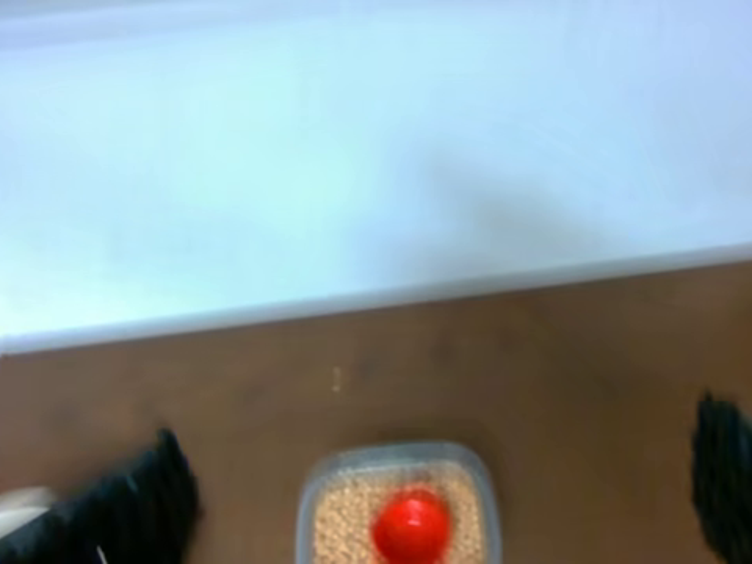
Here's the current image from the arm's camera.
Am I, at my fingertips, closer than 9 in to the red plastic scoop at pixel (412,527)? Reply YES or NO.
NO
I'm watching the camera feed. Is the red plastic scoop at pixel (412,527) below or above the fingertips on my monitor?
below
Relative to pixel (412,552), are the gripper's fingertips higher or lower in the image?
higher
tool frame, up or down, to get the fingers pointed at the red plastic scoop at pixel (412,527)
down
